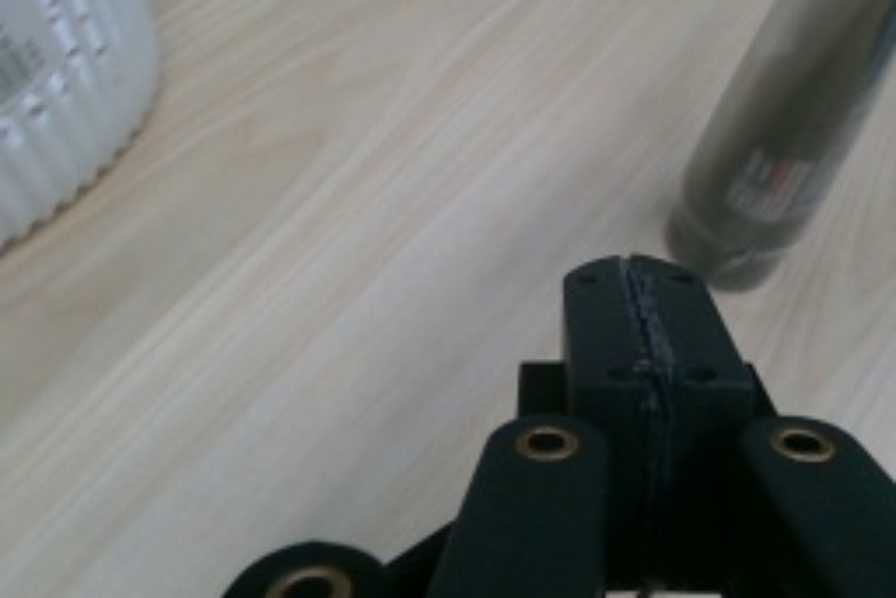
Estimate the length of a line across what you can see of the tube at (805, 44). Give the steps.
Physical span ≈ 2.8 cm
Opposite edges: (764, 24), (877, 80)
Span in pixels = √((877 − 764)² + (80 − 24)²) = 126 px
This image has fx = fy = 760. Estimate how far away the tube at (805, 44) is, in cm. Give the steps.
Distance from the camera = focal length × physical span / span in pixels = 760 × 2.8 / 126 = 16.9 cm
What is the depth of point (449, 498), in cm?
18.7
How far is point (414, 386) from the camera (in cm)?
20.2
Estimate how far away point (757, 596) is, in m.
0.07
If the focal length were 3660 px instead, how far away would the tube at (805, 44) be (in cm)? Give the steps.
Distance from the camera = focal length × physical span / span in pixels = 3660 × 2.8 / 126 = 81.3 cm
